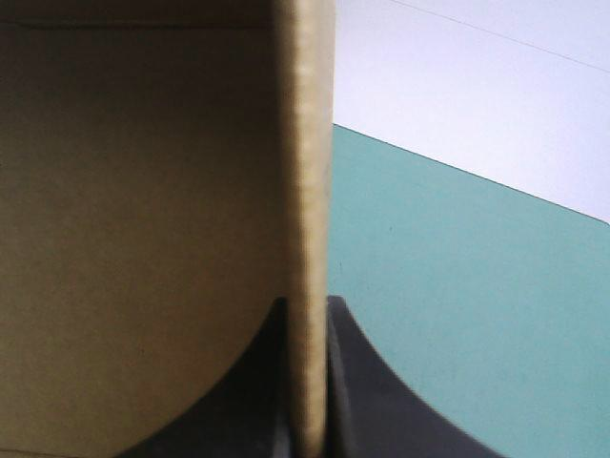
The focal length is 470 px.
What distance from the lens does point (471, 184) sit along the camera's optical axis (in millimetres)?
670

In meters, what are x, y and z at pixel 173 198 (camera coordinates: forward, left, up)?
(0.176, 0.049, 0.003)

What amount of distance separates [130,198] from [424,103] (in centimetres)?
57.9

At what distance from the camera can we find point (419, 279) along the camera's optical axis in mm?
574

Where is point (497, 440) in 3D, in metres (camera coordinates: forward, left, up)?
(0.486, -0.198, -0.239)

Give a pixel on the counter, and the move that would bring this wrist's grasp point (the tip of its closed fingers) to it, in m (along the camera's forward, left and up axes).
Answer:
[457,285], offset (0.455, -0.187, -0.064)

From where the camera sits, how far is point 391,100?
2.267 feet

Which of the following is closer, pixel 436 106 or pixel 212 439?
pixel 212 439

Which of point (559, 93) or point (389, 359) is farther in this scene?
point (559, 93)

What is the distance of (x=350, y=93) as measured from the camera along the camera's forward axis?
0.697m

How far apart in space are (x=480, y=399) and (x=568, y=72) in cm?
43.3

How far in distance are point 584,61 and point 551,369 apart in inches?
15.44

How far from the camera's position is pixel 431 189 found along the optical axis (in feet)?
2.145

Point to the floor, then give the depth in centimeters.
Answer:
(457,86), 66.6 centimeters

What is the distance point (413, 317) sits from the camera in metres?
0.546

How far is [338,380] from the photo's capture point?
0.266 feet

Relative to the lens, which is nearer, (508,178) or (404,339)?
(404,339)

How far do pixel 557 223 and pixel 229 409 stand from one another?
68.6 centimetres

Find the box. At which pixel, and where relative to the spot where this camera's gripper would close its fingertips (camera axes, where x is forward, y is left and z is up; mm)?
[142, 191], offset (55, 62, 38)

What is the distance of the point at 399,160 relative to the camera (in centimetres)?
67.4
